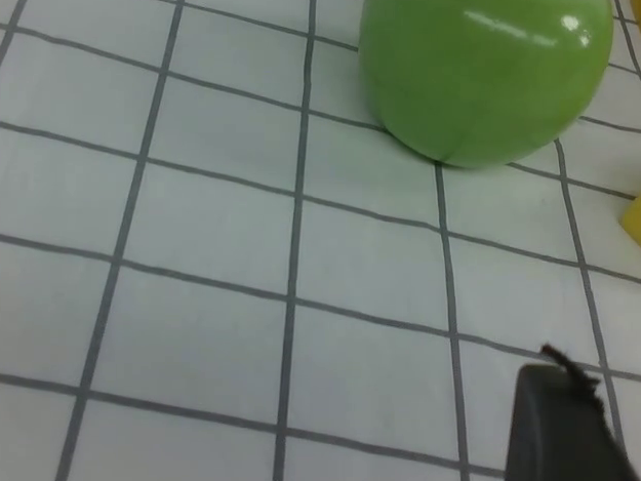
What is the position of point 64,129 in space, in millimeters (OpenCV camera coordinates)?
(-74, -32, 265)

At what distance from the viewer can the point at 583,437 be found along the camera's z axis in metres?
0.095

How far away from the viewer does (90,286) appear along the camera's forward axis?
23.3 cm

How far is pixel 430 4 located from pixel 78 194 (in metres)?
0.114

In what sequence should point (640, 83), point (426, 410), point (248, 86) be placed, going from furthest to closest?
1. point (640, 83)
2. point (248, 86)
3. point (426, 410)

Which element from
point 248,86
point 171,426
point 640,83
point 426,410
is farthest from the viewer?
point 640,83

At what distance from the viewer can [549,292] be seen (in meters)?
0.286

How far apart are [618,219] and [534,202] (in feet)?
0.106

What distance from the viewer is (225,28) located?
319 mm

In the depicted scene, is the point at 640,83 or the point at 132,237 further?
the point at 640,83

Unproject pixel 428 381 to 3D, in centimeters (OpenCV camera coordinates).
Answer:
(2.9, 3.7, 24.8)

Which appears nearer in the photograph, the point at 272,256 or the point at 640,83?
the point at 272,256

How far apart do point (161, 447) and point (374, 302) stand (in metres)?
0.077

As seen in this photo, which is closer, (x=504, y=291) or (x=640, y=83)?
(x=504, y=291)

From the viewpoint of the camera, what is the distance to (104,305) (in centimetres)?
23.1

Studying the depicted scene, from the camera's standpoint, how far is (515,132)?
0.923 feet

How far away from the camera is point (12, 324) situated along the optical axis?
0.220m

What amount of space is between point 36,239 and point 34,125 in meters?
0.042

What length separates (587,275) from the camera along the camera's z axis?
0.296 meters

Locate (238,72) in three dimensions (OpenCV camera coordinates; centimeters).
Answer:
(-2.7, -5.6, 30.7)

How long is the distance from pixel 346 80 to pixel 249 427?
14.4 centimetres

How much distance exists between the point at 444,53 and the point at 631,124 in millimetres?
127

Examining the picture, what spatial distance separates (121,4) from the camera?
0.309m
